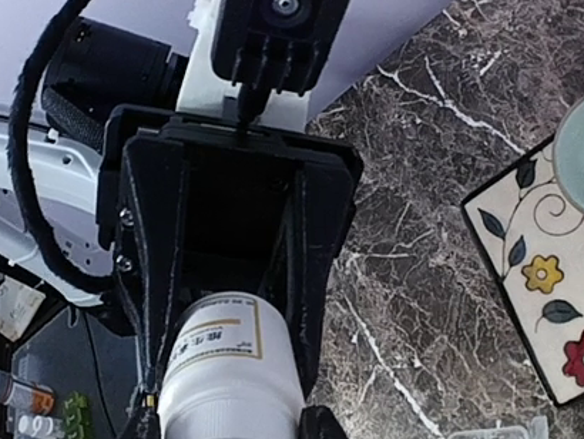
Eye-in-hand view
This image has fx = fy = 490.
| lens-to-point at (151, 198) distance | 14 cm |
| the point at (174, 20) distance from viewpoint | 55 cm |
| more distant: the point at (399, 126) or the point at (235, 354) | the point at (399, 126) |
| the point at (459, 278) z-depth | 42 cm |
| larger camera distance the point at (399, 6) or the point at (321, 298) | the point at (399, 6) |
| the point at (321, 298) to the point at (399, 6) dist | 58 cm |
